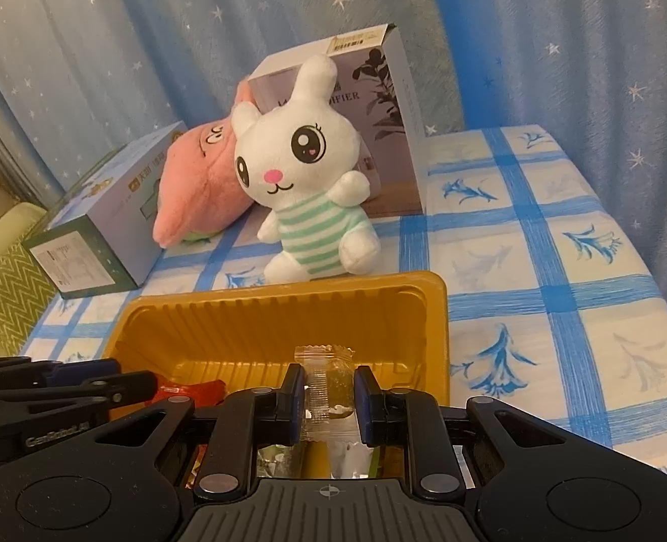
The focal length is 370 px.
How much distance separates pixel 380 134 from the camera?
1.088ft

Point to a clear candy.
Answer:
[326, 378]

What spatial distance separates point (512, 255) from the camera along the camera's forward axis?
12.05 inches

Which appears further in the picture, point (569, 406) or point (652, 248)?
point (652, 248)

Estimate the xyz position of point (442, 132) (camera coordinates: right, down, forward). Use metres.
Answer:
(0.161, -0.205, 0.515)

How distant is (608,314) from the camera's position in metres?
0.233

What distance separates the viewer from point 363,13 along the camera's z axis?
400 millimetres

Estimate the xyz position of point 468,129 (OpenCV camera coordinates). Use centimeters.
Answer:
(20.0, -21.0, 50.8)

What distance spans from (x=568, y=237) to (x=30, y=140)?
4.801 ft

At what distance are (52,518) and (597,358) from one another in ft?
0.958

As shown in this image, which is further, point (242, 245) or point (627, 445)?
point (242, 245)

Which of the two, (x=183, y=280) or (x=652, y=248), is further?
(x=652, y=248)

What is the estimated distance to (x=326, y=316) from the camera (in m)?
0.256

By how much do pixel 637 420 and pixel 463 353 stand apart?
0.140 m

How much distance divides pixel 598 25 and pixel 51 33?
109.8 cm

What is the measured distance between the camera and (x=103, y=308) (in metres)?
0.450

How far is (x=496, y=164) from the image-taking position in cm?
41.6

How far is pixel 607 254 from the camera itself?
0.886 feet
